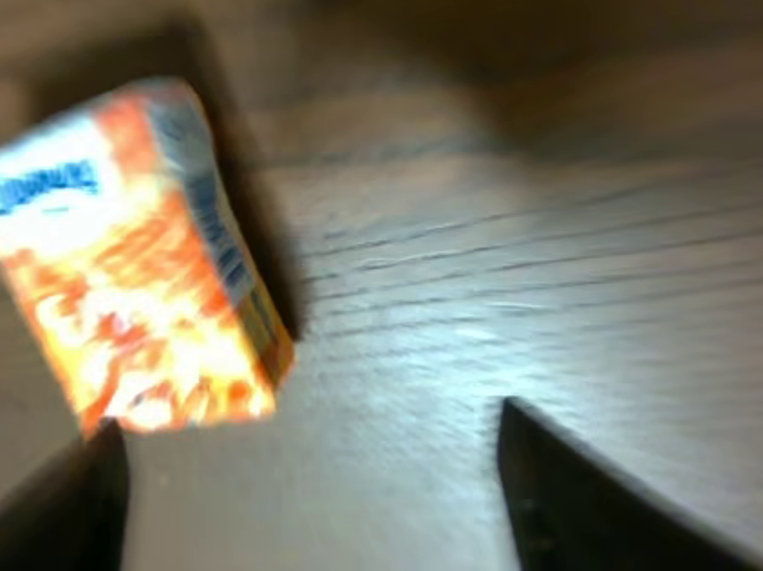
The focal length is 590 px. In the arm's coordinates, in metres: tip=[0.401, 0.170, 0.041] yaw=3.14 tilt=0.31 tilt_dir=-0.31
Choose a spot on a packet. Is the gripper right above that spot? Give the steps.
Packet: pixel (96, 201)
Going straight down, the gripper lands at: (357, 322)
Offset right in the image ≈ -0.045 m
Offset up in the image ≈ 0.035 m
Image right, in the arm's axes = (cos(yaw), sin(yaw)) = (cos(3.14), sin(3.14)) = (-1.000, 0.002)
Image up, in the arm's axes = (-sin(yaw), cos(yaw)) = (-0.002, -1.000)
Move = offset right * image right + offset up * image up = -0.045 * (-1.000, 0.002) + 0.035 * (-0.002, -1.000) = (0.045, -0.035) m
Target = tip + move = (0.401, 0.170) + (0.045, -0.035) = (0.446, 0.135) m
Length of the move = sqrt(0.045^2 + (-0.035)^2) = 0.057 m
Lined up (within 0.02 m)? 0.057 >= 0.02, so no
